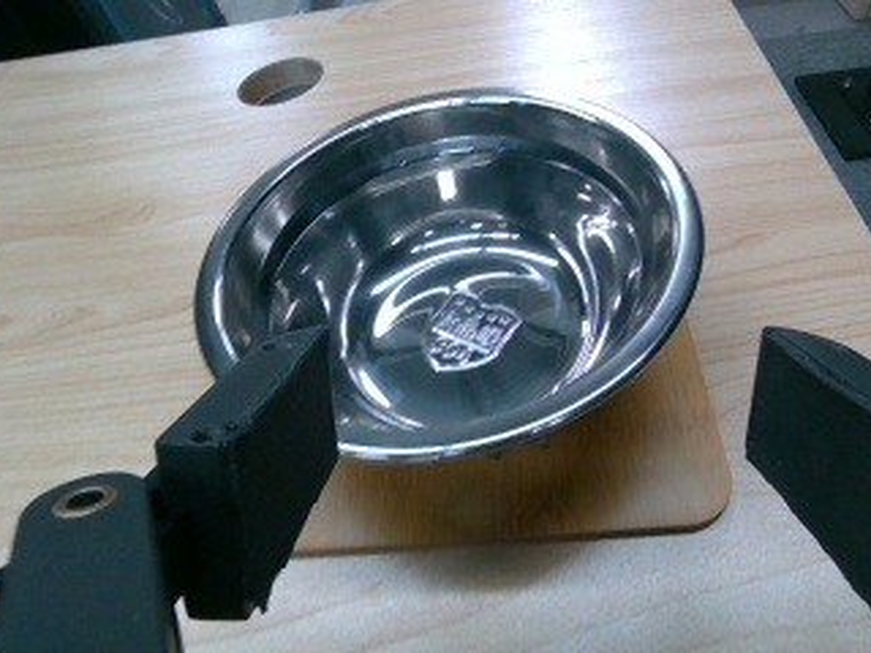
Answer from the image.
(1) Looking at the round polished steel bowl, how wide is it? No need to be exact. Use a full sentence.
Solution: The round polished steel bowl has a width of 12 centimetres.
